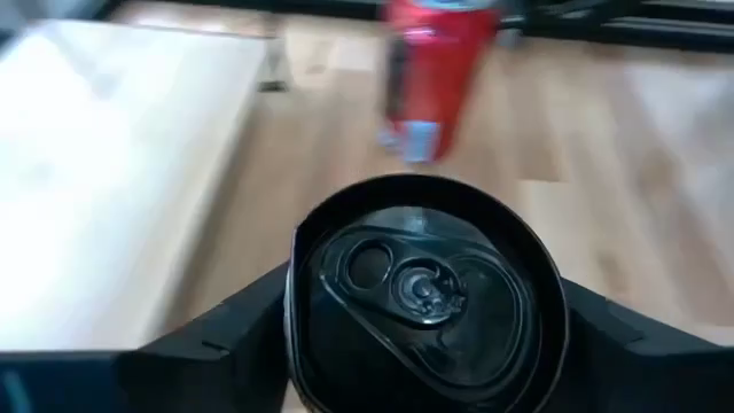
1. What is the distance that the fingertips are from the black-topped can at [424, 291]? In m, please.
About 0.032 metres from the black-topped can at [424, 291].
